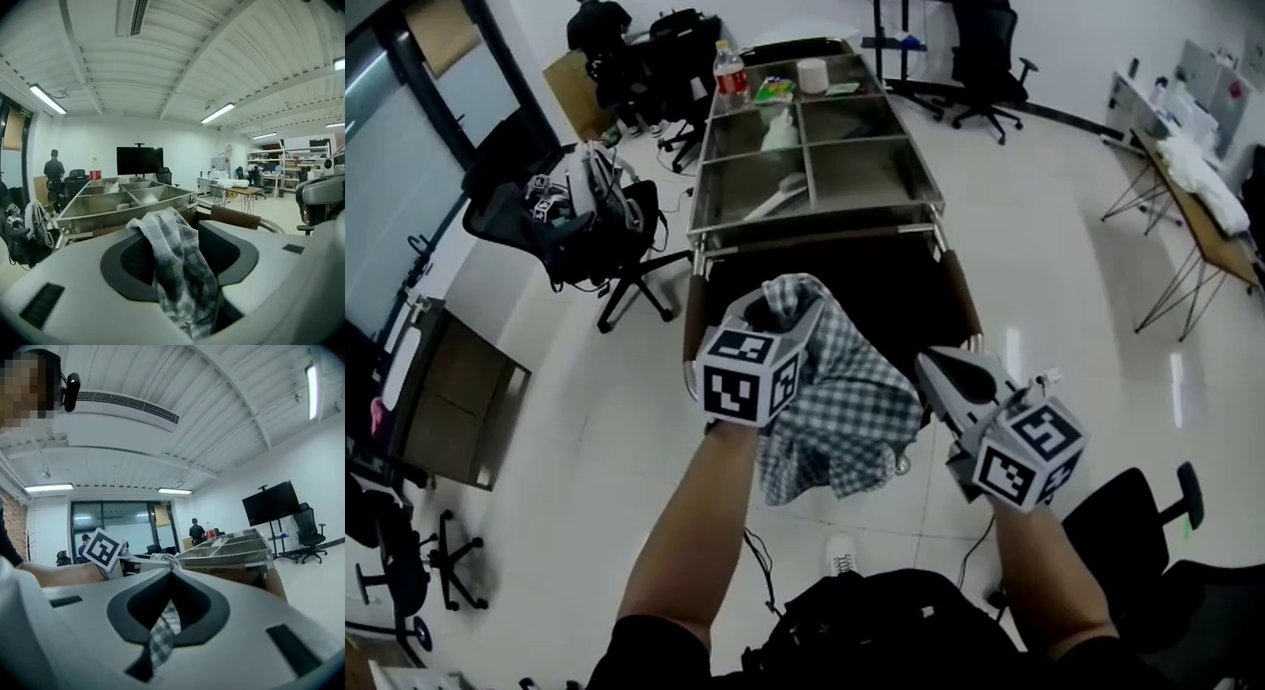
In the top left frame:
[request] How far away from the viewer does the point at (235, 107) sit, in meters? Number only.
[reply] 2.293
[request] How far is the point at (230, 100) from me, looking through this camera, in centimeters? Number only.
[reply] 217.3
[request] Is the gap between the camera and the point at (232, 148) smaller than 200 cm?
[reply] No
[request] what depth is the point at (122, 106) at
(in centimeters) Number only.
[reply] 248.6
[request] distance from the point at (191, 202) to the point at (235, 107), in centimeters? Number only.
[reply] 325.0
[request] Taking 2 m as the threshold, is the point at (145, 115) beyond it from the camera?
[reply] Yes
